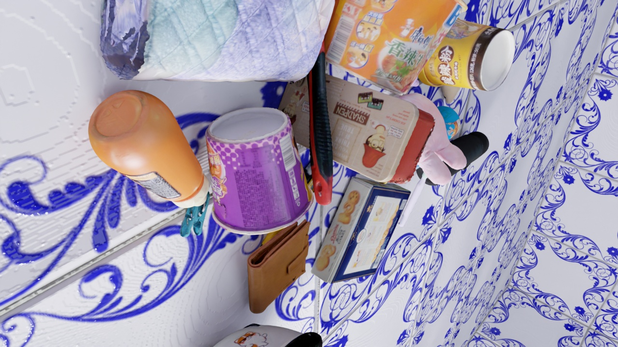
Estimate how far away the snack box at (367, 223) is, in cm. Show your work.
Opposite edges: (378, 182), (333, 283)
True size across the view ≈ 19.7 cm
Size in the image = √((378 − 333)² + (283 − 182)²) = 111 px
Focal length ≈ 440 px
Depth = focal length × true size / size in the image = 440 × 19.7 / 111 = 78.1 cm
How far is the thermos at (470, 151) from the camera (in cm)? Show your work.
Opposite edges: (425, 183), (484, 134)
True size across the view ≈ 16.8 cm
Size in the image = √((484 − 425)² + (183 − 134)²) = 77 px
Depth = focal length × true size / size in the image = 440 × 16.8 / 77 = 96.0 cm
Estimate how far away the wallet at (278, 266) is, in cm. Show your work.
Opposite edges: (305, 220), (252, 312)
True size across the view ≈ 14.9 cm
Size in the image = √((305 − 252)² + (312 − 220)²) = 106 px
Depth = focal length × true size / size in the image = 440 × 14.9 / 106 = 61.8 cm
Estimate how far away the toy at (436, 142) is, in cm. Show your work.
Opposite edges: (400, 96), (449, 182)
True size across the view ≈ 16.0 cm
Size in the image = √((449 − 400)² + (182 − 96)²) = 99 px
Depth = focal length × true size / size in the image = 440 × 16.0 / 99 = 71.1 cm
